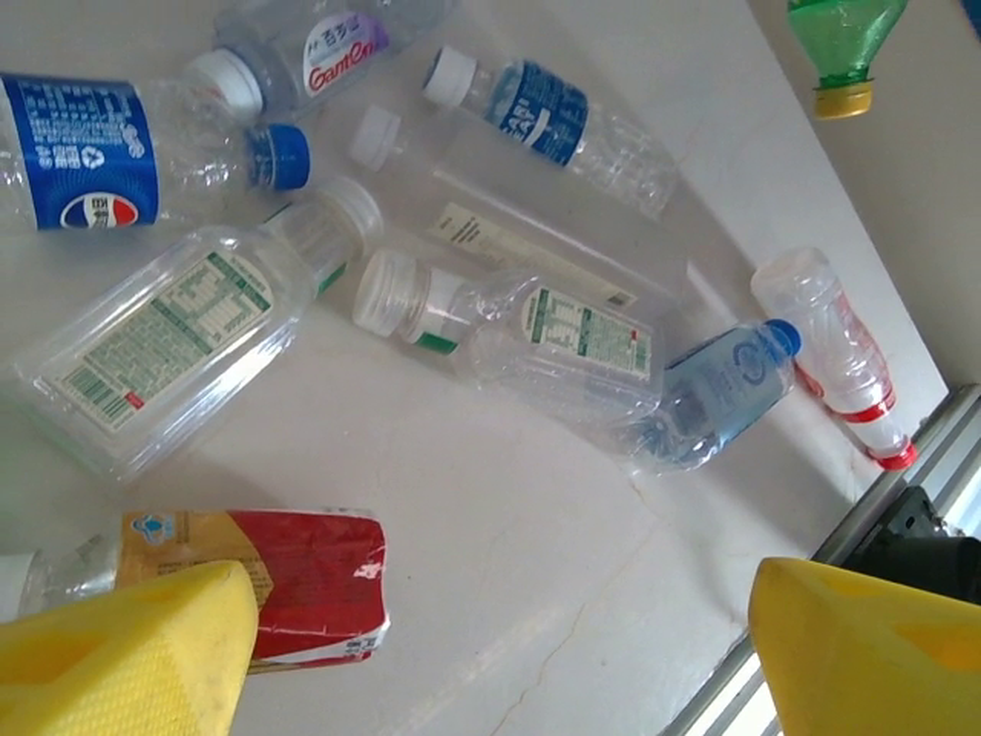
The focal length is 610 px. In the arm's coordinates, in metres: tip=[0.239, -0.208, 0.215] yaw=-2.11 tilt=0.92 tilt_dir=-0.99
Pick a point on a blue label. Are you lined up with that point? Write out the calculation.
Blue label: at (83, 134)
Where the gripper would land if it went straight down: (299, 590)
Error right in the picture ≈ -0.094 m
Error up in the picture ≈ 0.155 m
Picture right, in the arm's axes = (cos(yaw), sin(yaw)) = (cos(-2.11), sin(-2.11)) = (-0.513, -0.858)
Picture up, in the arm's axes = (-sin(yaw), cos(yaw)) = (0.858, -0.513)
Move = error right * picture right + error up * picture up = -0.094 * (-0.513, -0.858) + 0.155 * (0.858, -0.513) = (0.181, 0.001) m
Goal = tip + move = (0.239, -0.208) + (0.181, 0.001) = (0.420, -0.207) m
Length of the move = sqrt(0.181^2 + 0.001^2) = 0.181 m
Lined up (within 0.02 m)? 0.181 >= 0.02, so no
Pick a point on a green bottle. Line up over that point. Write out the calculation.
Green bottle: at (839, 31)
Where the gripper would land if it went straight down: (299, 590)
Error right in the picture ≈ 0.242 m
Error up in the picture ≈ 0.291 m
Picture right, in the arm's axes = (cos(yaw), sin(yaw)) = (cos(-2.11), sin(-2.11)) = (-0.513, -0.858)
Picture up, in the arm's axes = (-sin(yaw), cos(yaw)) = (0.858, -0.513)
Move = error right * picture right + error up * picture up = 0.242 * (-0.513, -0.858) + 0.291 * (0.858, -0.513) = (0.126, -0.357) m
Goal = tip + move = (0.239, -0.208) + (0.126, -0.357) = (0.365, -0.565) m
Length of the move = sqrt(0.126^2 + (-0.357)^2) = 0.379 m
Lined up already (within 0.02 m)? 0.379 >= 0.02, so no
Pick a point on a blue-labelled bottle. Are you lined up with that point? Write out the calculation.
Blue-labelled bottle: at (526, 100)
Where the gripper would land if it went straight down: (299, 590)
Error right in the picture ≈ 0.095 m
Error up in the picture ≈ 0.253 m
Picture right, in the arm's axes = (cos(yaw), sin(yaw)) = (cos(-2.11), sin(-2.11)) = (-0.513, -0.858)
Picture up, in the arm's axes = (-sin(yaw), cos(yaw)) = (0.858, -0.513)
Move = error right * picture right + error up * picture up = 0.095 * (-0.513, -0.858) + 0.253 * (0.858, -0.513) = (0.168, -0.211) m
Goal = tip + move = (0.239, -0.208) + (0.168, -0.211) = (0.407, -0.419) m
Length of the move = sqrt(0.168^2 + (-0.211)^2) = 0.270 m
Lined up (within 0.02 m)? 0.270 >= 0.02, so no
